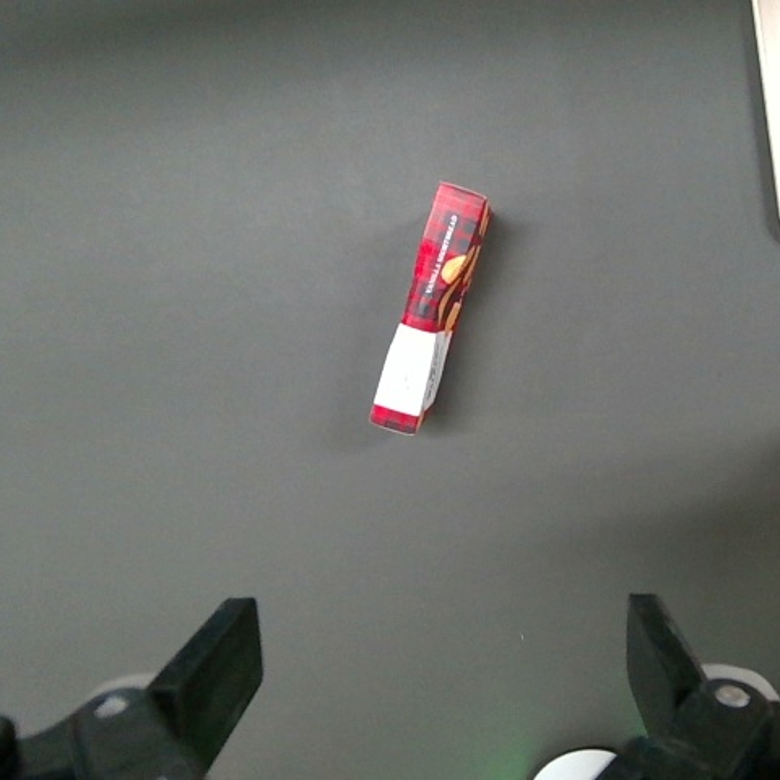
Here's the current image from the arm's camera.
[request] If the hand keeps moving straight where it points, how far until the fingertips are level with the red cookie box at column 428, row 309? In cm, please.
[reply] around 37.0 cm
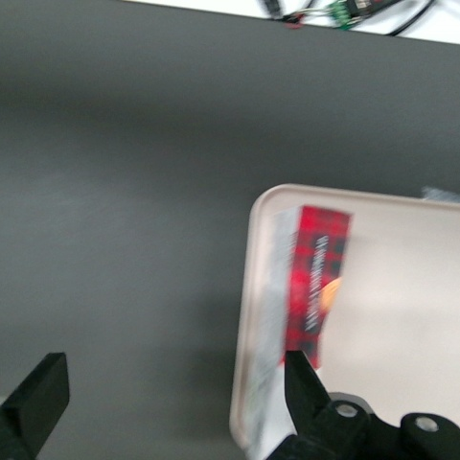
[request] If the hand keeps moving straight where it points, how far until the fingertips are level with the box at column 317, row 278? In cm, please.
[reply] around 9.9 cm
